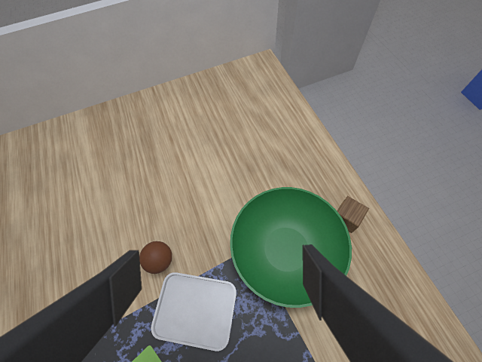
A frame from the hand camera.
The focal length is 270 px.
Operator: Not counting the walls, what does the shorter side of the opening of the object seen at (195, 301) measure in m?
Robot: 0.079 metres
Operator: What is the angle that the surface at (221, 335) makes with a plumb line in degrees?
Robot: 90°
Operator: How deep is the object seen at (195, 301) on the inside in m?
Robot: 0.008 metres
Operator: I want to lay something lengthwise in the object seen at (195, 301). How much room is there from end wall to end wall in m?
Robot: 0.100 metres
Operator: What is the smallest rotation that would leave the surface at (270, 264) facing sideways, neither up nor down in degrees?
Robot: 86°
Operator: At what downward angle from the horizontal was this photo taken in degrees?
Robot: 63°
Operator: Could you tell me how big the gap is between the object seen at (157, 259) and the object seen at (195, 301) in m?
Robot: 0.008 metres
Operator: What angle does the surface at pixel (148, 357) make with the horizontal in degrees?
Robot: 0°
